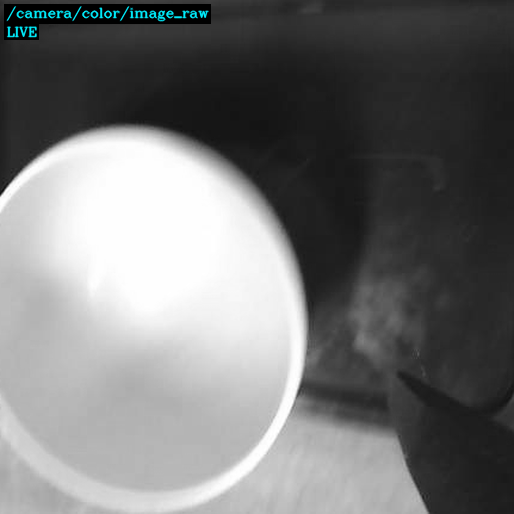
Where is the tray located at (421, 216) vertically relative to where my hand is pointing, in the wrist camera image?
Up: 2 centimetres.
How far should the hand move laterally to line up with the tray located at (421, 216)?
Right: 8 centimetres.
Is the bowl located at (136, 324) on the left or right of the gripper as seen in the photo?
Left.
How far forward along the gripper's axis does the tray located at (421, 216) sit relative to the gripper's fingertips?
8 centimetres.
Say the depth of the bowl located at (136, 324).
24 centimetres.
